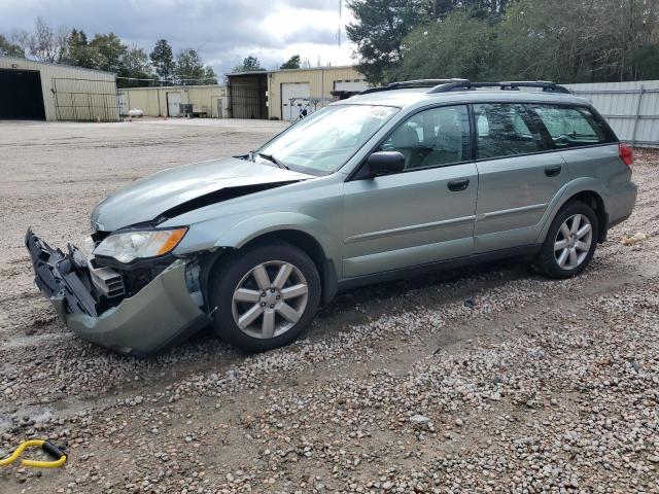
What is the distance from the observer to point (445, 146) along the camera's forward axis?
435cm

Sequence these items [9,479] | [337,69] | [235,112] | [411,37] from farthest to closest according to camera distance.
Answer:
[235,112] → [337,69] → [411,37] → [9,479]

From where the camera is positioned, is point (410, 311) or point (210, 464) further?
point (410, 311)

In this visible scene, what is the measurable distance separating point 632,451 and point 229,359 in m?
2.38

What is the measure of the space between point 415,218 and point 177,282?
1.86 meters

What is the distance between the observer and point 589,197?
5.21 meters

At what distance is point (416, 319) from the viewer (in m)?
4.22

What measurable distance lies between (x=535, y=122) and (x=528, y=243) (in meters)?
1.09

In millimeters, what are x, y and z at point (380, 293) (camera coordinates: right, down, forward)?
(448, 412, 4734)

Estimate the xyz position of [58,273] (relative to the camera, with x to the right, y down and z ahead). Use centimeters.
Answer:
(-182, 18, 361)

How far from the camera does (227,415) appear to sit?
300 cm

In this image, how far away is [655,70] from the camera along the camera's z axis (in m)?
18.8

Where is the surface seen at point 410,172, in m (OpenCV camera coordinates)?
(0.62, -0.57, 4.12)

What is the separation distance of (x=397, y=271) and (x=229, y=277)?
1.41 m

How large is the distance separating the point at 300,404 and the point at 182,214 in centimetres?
138

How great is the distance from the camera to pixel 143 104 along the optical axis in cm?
6569

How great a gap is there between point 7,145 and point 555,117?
801 inches

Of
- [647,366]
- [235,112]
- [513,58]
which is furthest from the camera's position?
[235,112]

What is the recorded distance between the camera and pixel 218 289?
3.38 meters

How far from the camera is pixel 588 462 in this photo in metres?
2.63

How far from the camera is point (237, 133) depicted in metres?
28.4

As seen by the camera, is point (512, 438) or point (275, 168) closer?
point (512, 438)

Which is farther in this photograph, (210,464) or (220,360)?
(220,360)
